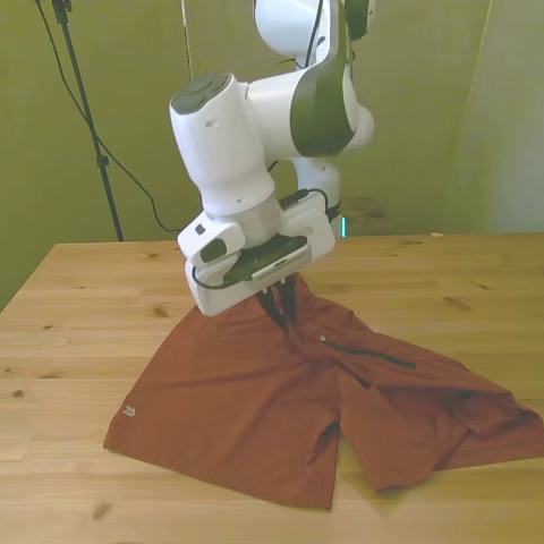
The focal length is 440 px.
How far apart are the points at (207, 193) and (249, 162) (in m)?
0.059
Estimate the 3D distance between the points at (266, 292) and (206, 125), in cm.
24.0
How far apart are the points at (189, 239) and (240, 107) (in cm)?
16.1
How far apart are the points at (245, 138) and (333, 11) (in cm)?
24.0
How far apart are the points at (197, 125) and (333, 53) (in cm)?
19.3
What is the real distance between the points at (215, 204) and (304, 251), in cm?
14.5
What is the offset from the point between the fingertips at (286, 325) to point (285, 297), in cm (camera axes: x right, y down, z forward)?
-0.5, -4.4, -3.9
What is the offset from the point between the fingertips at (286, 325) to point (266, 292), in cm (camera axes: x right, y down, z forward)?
-3.0, -5.0, -5.5
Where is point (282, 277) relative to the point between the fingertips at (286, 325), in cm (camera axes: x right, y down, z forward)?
-0.9, -7.2, -5.6
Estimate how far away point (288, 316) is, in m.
0.623
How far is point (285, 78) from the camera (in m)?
0.490
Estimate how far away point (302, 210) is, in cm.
54.7
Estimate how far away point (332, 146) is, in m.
0.492
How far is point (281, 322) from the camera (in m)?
0.622
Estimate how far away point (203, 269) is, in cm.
51.6
